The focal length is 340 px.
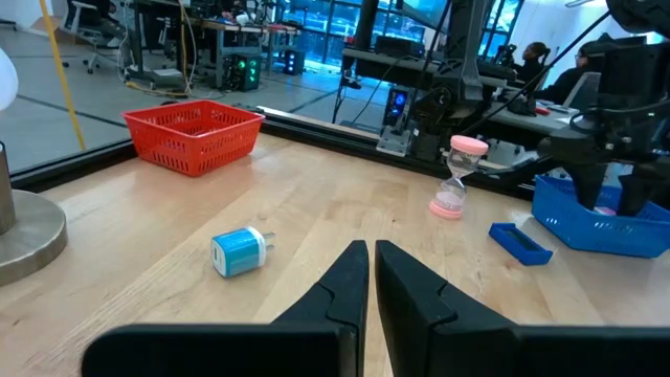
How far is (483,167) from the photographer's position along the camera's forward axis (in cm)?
59.9

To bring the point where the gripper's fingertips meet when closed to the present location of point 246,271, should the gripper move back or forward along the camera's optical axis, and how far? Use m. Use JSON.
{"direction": "forward", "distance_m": 0.165}

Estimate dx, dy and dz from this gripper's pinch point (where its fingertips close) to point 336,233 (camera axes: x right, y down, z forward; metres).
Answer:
(-0.011, 0.024, 0.244)

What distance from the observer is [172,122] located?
47.3cm

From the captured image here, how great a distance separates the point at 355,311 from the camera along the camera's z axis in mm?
62

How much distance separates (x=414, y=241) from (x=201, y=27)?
4118 millimetres

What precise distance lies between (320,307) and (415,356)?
2.3 cm

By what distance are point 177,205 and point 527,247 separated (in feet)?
1.245

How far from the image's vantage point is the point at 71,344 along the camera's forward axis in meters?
0.194

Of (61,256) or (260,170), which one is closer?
(61,256)

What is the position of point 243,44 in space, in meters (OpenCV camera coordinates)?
(-1.149, -1.795, 4.104)

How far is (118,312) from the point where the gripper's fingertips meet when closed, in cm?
19.7

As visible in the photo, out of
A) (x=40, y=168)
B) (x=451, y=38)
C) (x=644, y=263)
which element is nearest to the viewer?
(x=40, y=168)

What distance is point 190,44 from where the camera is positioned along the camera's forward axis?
380.8cm

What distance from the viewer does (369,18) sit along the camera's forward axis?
0.947 metres

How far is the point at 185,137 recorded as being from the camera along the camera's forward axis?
0.379 meters

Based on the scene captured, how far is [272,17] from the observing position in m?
4.376

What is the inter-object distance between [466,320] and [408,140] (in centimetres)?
59.8

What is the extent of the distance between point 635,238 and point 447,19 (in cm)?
42.4

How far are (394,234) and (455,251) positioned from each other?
0.067 meters

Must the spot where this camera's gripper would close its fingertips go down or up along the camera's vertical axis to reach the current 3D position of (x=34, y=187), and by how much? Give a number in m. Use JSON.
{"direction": "up", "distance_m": 0.023}

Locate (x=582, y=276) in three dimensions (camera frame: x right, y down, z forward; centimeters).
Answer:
(26.3, 9.1, 36.0)

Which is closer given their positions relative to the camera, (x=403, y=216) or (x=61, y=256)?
(x=61, y=256)

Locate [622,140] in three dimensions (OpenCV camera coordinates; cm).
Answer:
(31.1, -5.6, 36.6)

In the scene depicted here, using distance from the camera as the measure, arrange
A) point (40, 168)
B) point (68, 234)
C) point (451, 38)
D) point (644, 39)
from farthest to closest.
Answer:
1. point (451, 38)
2. point (644, 39)
3. point (40, 168)
4. point (68, 234)

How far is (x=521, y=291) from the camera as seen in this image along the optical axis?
1.040 ft

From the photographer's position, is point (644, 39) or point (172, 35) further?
point (172, 35)
